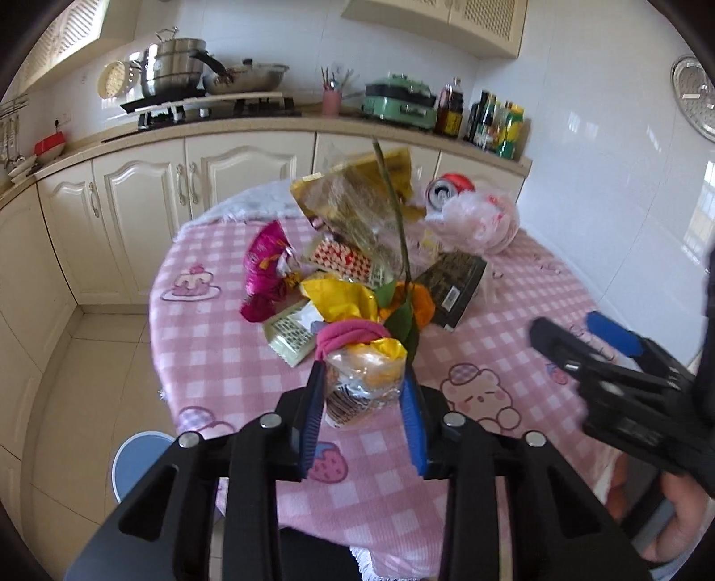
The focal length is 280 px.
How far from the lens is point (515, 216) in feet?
1.026

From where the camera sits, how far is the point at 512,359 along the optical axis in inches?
7.81

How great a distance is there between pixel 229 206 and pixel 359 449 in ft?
1.087

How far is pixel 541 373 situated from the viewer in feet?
0.624

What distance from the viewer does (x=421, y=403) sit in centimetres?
8.8

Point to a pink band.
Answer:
(351,334)

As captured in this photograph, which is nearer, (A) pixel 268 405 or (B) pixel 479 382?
(A) pixel 268 405

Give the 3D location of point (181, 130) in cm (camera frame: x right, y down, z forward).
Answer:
(-52.4, -49.4, 56.9)

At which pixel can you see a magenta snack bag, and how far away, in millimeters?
(263,264), 190 millimeters

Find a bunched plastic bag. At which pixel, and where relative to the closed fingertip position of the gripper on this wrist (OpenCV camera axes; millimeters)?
(478, 218), offset (150, -136, 185)

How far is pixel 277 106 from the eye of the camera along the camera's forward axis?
838mm

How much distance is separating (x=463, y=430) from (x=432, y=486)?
0.254ft

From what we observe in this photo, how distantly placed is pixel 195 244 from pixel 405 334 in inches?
9.21

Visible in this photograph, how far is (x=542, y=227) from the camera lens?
85.5 centimetres

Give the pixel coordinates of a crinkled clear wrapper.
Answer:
(362, 380)

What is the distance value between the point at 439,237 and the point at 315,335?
0.239 metres

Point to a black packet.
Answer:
(455, 287)

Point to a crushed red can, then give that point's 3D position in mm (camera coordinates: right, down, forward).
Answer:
(449, 188), at (140, -172, 389)

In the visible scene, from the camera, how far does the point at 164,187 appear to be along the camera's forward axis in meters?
0.673

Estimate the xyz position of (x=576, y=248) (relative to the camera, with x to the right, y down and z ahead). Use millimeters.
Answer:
(733, -172, 711)

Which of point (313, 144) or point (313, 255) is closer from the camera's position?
point (313, 255)

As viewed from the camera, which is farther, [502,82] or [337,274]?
[502,82]

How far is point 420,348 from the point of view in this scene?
195 millimetres
